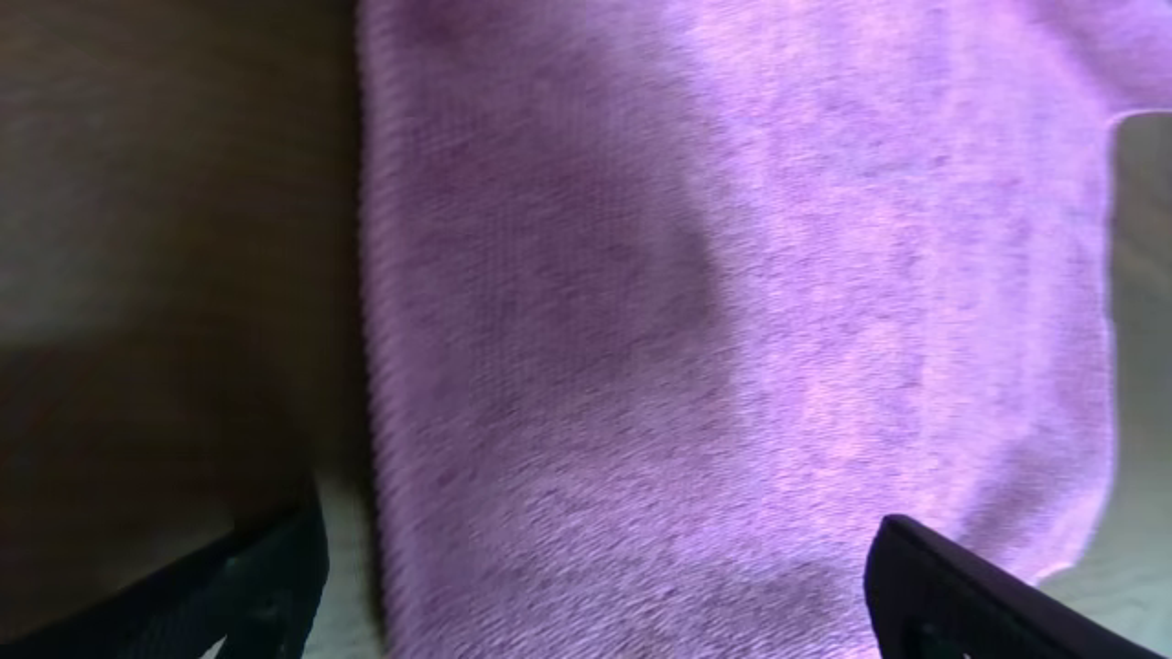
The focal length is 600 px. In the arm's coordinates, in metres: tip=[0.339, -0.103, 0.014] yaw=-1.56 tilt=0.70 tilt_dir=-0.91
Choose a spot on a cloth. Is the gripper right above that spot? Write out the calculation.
Cloth: at (735, 313)
Spot straight below the gripper: (517, 499)
Offset right in the image ≈ 0.056 m
Offset up in the image ≈ 0.035 m
Image right, in the arm's axes = (cos(yaw), sin(yaw)) = (cos(-1.56), sin(-1.56)) = (0.011, -1.000)
Image up, in the arm's axes = (-sin(yaw), cos(yaw)) = (1.000, 0.011)
Move = offset right · image right + offset up · image up = 0.056 · (0.011, -1.000) + 0.035 · (1.000, 0.011) = (0.036, -0.056) m
New position = tip + move = (0.339, -0.103) + (0.036, -0.056) = (0.375, -0.159) m
Length of the move = √(0.036² + (-0.056)²) = 0.067 m
Lined up (within 0.02 m)? 0.067 ≥ 0.02, so no
